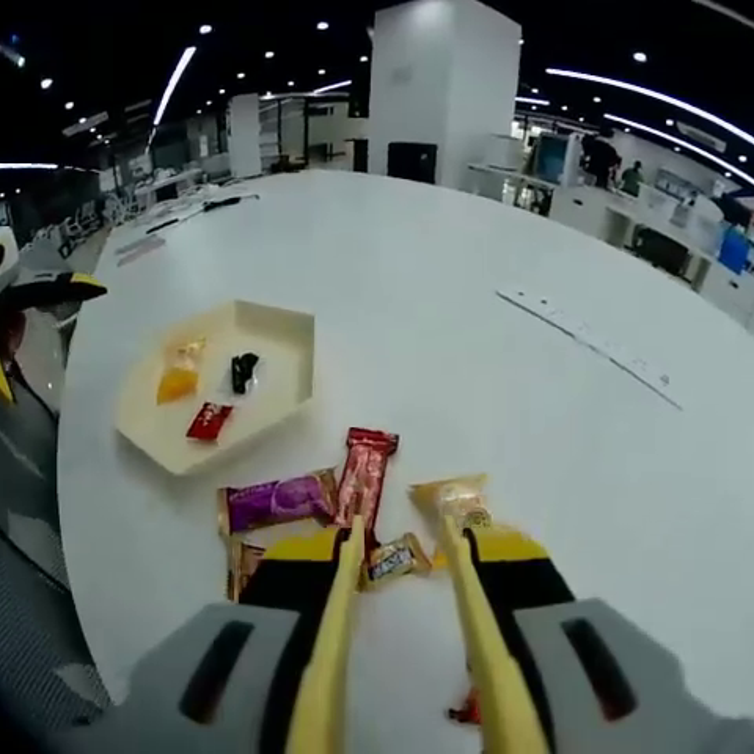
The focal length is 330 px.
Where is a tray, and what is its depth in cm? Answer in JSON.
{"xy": [237, 329], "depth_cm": 33.4}
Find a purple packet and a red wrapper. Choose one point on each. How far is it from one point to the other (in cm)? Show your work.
Purple packet: at (297, 498), depth ≈ 18.9 cm
Red wrapper: at (371, 446), depth ≈ 23.1 cm
Offset across the image ≈ 5.0 cm
Depth offset = 23.1 − 18.9 = 4.2 cm
Distance = √(offset across the image² + depth offset²) = √(5.0² + 4.2²) = 6.5 cm
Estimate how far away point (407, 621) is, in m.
0.15
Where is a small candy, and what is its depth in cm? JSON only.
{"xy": [214, 415], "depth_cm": 23.1}
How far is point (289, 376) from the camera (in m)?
0.28
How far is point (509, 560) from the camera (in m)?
0.08
